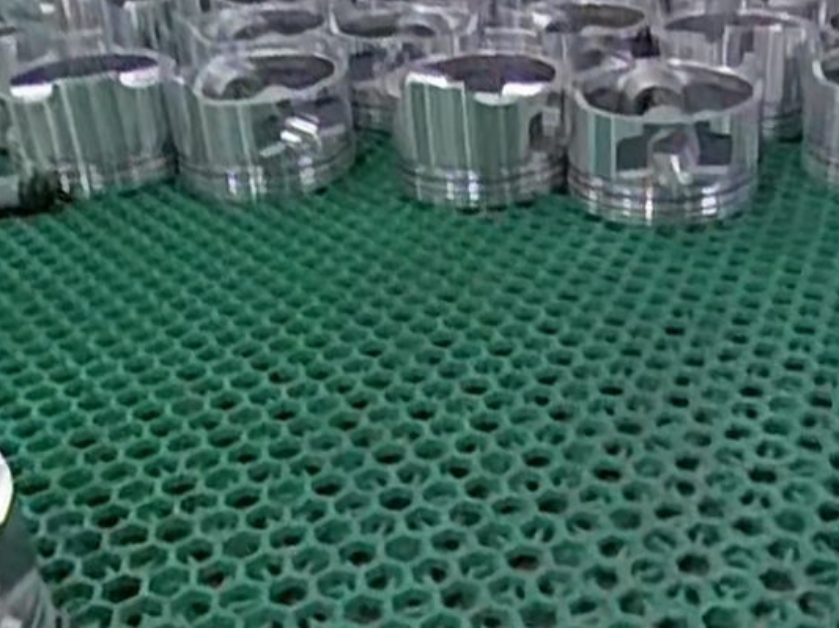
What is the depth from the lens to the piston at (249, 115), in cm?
54.1
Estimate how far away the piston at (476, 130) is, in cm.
51.9
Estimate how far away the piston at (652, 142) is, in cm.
49.3
